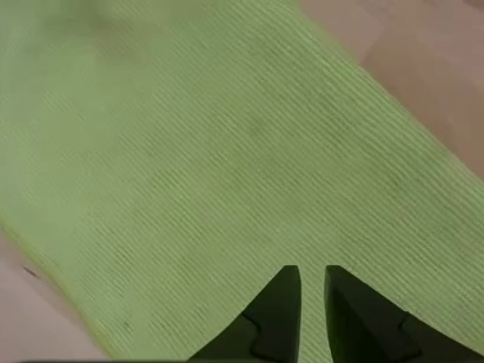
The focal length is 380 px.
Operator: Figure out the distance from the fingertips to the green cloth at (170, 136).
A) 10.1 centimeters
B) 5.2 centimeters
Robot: A
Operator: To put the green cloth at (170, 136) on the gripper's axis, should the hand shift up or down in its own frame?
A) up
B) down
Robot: A
